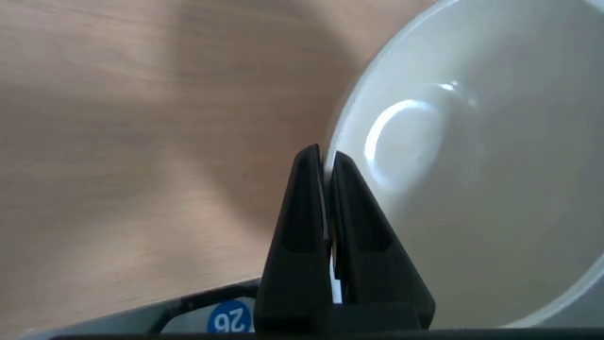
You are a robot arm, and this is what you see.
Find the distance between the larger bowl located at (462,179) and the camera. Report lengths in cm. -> Roughly 18 centimeters.
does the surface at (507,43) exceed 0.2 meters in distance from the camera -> No.
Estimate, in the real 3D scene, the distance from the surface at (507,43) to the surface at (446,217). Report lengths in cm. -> Roughly 9 centimeters.
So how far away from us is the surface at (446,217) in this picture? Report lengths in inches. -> Roughly 7 inches.
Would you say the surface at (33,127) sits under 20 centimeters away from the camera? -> Yes.
